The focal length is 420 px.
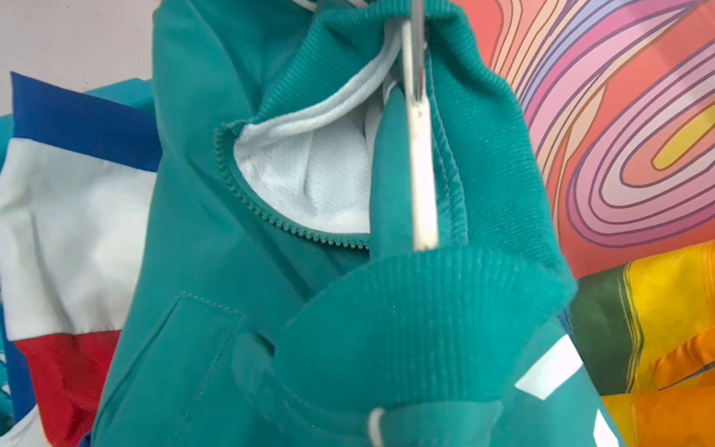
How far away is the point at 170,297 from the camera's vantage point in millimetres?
165

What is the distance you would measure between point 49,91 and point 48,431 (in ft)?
0.492

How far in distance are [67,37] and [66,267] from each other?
26.1 cm

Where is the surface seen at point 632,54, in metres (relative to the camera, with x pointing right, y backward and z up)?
(0.346, -0.496, 0.198)

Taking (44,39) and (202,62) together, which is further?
(44,39)

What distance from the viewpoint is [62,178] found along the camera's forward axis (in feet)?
0.793

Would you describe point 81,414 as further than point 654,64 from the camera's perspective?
No

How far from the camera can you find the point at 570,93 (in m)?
0.555

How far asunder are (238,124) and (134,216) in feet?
0.388

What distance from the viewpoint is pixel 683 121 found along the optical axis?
0.487 metres

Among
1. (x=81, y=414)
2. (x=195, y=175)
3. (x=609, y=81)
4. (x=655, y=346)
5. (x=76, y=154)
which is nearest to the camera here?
(x=195, y=175)

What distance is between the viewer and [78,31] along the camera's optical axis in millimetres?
419

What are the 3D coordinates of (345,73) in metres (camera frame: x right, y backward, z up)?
(-0.002, -0.160, 0.049)

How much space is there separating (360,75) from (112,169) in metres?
0.171

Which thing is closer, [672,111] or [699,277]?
[699,277]

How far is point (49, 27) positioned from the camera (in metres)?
0.409

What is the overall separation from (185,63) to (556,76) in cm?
51.7

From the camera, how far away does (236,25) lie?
19.7 cm

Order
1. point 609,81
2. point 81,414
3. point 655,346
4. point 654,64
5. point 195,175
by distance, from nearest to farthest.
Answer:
1. point 195,175
2. point 81,414
3. point 655,346
4. point 654,64
5. point 609,81

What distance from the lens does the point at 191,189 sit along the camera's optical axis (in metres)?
0.174

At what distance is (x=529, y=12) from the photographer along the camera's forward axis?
549 millimetres

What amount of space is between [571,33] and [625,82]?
91 millimetres

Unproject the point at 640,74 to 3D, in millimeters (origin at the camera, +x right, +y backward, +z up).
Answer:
(361, -498, 178)
